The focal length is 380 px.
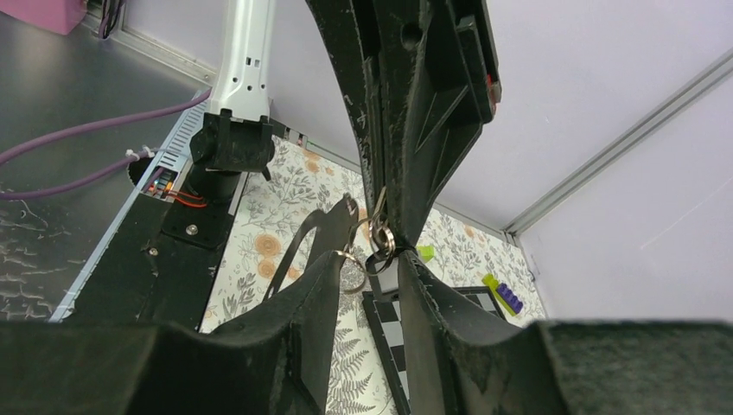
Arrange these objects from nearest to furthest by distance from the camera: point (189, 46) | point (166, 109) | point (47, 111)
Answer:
point (47, 111)
point (166, 109)
point (189, 46)

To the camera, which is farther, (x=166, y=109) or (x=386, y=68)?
(x=166, y=109)

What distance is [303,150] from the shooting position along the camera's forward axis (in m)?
0.734

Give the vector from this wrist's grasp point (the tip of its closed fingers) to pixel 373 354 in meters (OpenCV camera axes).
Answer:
(0.006, 0.182, 0.376)

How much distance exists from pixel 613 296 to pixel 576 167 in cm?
31.9

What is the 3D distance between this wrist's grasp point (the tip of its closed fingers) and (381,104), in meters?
0.062

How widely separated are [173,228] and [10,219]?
0.152 m

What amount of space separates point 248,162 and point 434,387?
0.436 m

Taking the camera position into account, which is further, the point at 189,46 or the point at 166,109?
the point at 189,46

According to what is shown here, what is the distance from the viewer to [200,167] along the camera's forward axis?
1.572 ft

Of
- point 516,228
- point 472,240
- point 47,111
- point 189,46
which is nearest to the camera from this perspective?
point 47,111

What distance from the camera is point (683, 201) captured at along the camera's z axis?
0.708 metres

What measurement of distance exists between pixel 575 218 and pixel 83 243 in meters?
0.952

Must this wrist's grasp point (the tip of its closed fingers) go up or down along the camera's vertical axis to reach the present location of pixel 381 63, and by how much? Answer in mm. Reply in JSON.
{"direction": "up", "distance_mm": 77}

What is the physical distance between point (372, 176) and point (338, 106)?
0.669 meters

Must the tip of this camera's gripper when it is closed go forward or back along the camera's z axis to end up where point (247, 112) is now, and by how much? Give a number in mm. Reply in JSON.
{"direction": "forward", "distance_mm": 292}

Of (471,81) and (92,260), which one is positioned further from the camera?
(92,260)

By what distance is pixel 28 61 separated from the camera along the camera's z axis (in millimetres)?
514

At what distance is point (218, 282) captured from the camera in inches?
18.37

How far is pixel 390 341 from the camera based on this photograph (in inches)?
20.85

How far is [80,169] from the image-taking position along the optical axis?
457mm

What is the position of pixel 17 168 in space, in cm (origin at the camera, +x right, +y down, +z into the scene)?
(-40.0, -5.0, 42.0)

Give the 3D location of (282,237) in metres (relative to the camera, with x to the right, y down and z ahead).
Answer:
(-0.133, 0.039, 0.567)

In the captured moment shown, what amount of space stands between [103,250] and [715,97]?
1.058 m

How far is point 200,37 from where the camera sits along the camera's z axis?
0.689 meters

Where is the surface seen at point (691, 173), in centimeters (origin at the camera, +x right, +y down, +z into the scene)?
(62.1, -7.4, 71.2)

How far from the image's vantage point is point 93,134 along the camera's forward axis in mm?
498
